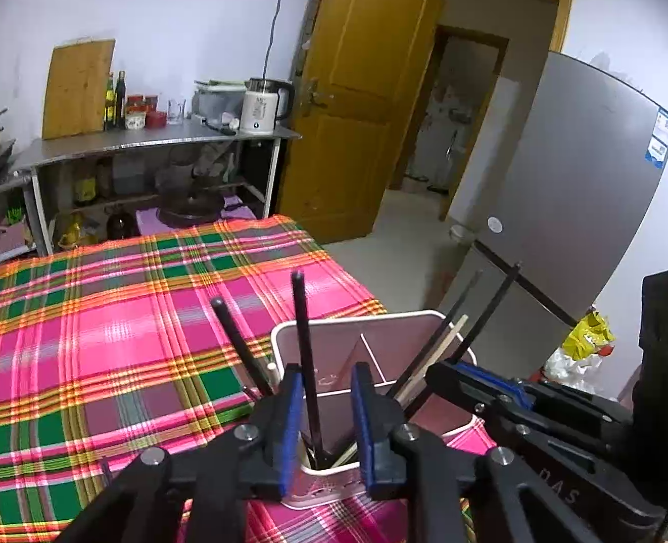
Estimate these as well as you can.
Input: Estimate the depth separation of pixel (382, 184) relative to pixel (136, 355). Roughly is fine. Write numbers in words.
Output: one hundred seventy-two centimetres
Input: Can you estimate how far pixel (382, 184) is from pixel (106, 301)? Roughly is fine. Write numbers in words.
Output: one hundred eighty-nine centimetres
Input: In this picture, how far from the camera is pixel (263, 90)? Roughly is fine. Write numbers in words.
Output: one hundred seven centimetres
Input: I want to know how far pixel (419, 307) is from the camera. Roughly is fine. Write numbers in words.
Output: one hundred sixty-nine centimetres
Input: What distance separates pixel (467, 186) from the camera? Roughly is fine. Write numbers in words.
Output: two hundred sixty-seven centimetres
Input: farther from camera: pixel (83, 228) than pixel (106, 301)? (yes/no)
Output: yes
